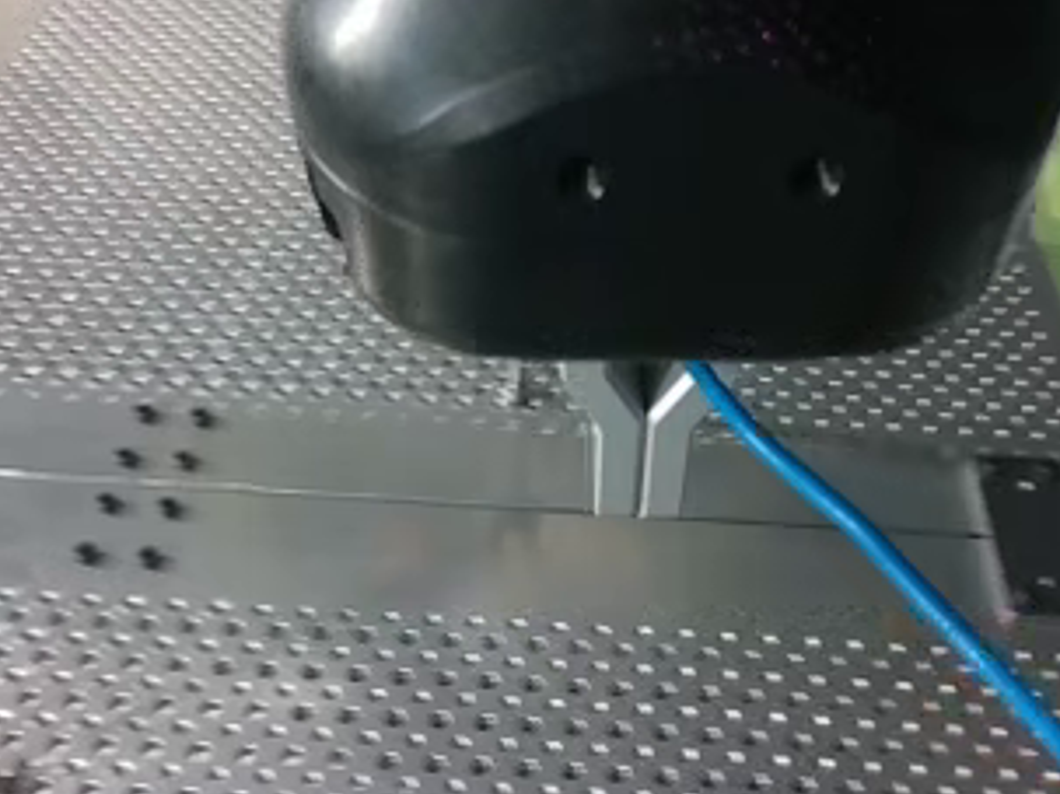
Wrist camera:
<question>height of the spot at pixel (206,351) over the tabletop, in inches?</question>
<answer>0.0 in</answer>
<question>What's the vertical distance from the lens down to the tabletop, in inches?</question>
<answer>17.4 in</answer>
